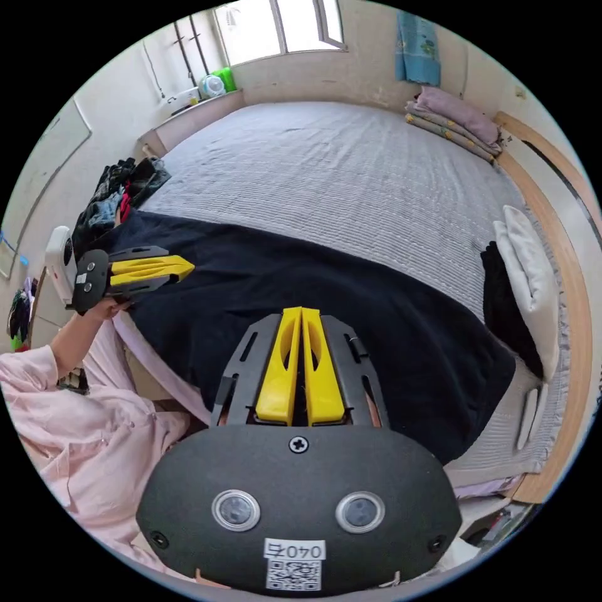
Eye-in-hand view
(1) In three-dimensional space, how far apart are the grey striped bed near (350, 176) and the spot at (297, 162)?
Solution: 7.6 inches
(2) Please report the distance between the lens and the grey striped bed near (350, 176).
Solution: 16.5 inches
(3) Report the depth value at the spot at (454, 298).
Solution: 10.7 inches
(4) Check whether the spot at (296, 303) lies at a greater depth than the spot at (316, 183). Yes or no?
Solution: no
